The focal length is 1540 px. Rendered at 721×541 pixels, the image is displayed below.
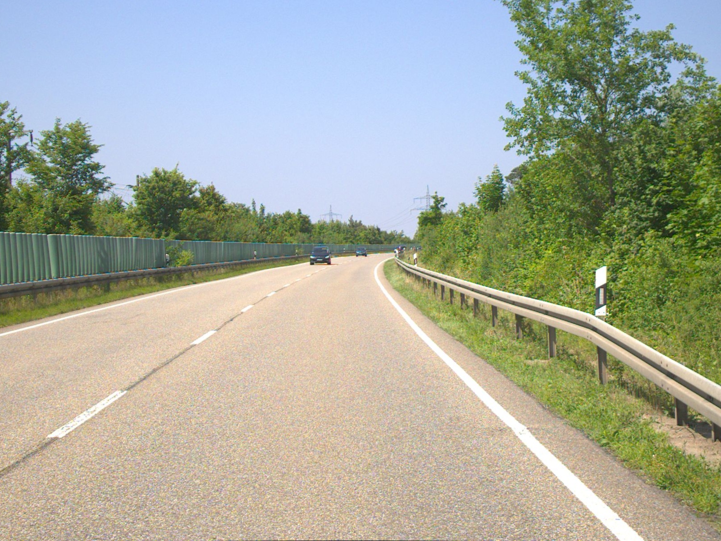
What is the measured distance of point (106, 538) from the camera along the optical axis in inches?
320

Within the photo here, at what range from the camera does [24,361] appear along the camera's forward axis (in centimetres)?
2082

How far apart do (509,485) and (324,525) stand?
78.5 inches

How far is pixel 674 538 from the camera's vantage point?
8.25 metres

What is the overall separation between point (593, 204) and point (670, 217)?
5924 millimetres

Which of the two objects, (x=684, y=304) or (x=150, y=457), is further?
(x=684, y=304)

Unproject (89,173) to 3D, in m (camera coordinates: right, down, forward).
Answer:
(-11.10, -3.97, 63.22)

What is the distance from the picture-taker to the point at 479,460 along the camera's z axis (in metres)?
11.3

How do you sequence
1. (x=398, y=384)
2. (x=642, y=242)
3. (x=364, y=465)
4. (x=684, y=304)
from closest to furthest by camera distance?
(x=364, y=465) < (x=398, y=384) < (x=684, y=304) < (x=642, y=242)

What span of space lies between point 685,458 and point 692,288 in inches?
600

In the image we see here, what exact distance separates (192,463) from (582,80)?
26.4m

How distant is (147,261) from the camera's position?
56.9 m

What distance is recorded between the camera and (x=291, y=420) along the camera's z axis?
13.8 meters

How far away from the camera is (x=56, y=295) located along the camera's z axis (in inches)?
1569

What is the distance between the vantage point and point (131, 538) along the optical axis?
8144mm

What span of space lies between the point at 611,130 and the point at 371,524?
2725 cm

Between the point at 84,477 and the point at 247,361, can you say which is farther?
the point at 247,361

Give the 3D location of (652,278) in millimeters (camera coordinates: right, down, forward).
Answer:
(5258, 139, 27904)

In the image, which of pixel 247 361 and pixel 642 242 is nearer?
pixel 247 361

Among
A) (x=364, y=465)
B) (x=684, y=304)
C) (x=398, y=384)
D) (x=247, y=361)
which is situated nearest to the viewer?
(x=364, y=465)

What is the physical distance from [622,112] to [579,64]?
485 centimetres

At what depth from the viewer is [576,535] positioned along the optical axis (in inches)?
328

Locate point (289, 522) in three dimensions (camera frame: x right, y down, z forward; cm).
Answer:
(-40, 141, 871)
